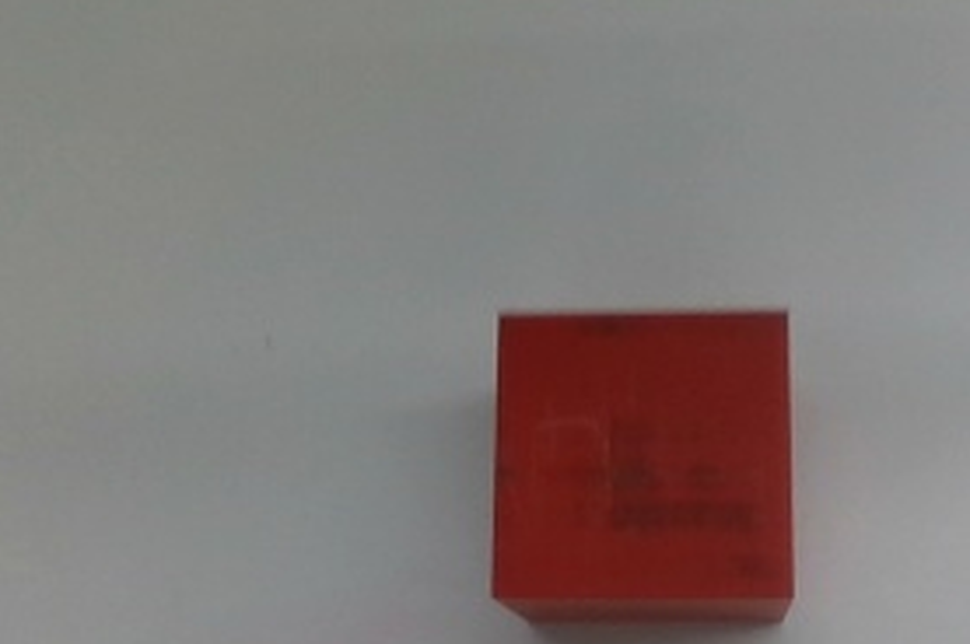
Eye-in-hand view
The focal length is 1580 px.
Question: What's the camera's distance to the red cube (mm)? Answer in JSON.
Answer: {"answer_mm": 271}

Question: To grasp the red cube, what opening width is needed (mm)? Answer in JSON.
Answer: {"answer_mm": 49}

